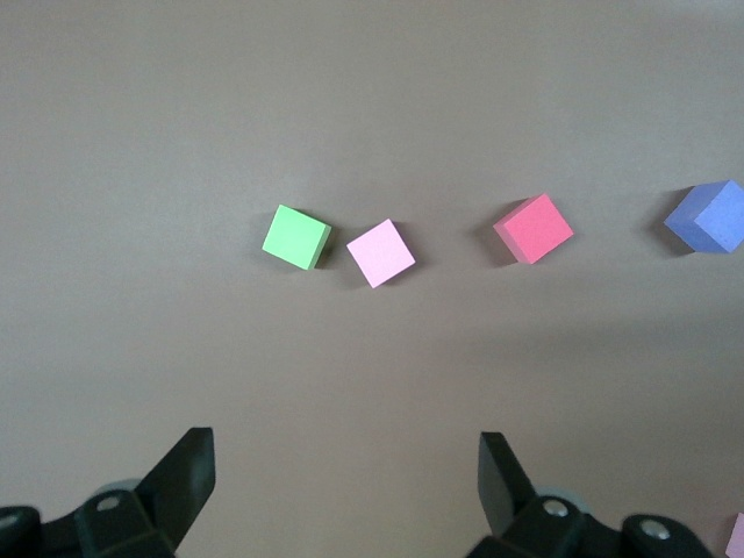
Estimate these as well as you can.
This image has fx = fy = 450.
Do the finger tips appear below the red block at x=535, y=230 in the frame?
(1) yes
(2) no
(1) yes
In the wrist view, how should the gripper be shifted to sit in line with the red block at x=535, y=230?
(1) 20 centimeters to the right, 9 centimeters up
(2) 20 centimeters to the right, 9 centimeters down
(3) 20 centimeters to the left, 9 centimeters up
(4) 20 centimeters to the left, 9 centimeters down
(1) 20 centimeters to the right, 9 centimeters up
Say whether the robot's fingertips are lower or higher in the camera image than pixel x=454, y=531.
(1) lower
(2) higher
(2) higher
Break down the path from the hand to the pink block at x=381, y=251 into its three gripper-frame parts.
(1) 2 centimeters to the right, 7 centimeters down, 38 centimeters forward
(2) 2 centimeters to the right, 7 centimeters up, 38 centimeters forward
(2) 2 centimeters to the right, 7 centimeters up, 38 centimeters forward
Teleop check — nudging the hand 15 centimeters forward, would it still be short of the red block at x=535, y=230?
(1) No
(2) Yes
(2) Yes
